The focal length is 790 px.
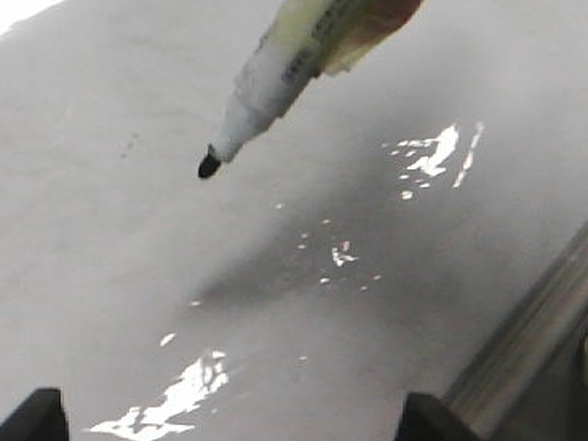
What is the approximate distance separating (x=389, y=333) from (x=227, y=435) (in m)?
0.066

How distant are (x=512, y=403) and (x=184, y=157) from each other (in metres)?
0.134

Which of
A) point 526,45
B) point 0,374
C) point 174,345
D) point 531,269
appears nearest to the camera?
point 0,374

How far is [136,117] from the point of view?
0.249m

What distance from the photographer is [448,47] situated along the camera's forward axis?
1.043 ft

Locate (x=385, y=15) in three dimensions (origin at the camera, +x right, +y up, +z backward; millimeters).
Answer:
(22, 49, -190)

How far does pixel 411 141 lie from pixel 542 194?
0.192ft

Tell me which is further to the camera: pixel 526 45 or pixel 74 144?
pixel 526 45

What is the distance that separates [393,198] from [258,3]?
0.085m

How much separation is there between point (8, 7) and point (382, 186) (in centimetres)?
13.8

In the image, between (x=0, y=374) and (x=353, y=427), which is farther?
(x=353, y=427)

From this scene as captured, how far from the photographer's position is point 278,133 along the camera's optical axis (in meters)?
0.271

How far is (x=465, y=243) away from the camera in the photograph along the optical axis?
0.289 m

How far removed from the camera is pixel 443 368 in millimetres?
268

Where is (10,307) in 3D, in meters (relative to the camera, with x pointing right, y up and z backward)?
(-0.078, -0.024, -0.213)

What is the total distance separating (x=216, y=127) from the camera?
0.856ft

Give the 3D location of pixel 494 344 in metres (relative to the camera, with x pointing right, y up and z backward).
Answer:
(0.069, -0.043, -0.278)

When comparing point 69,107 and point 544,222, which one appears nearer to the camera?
point 69,107

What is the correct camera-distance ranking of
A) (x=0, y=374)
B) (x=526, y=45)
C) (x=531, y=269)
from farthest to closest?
(x=526, y=45) → (x=531, y=269) → (x=0, y=374)

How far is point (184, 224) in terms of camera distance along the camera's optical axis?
0.801 feet

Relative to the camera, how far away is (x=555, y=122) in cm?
33.0

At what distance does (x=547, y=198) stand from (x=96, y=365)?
18.6 cm

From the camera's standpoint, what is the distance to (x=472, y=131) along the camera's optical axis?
0.308m
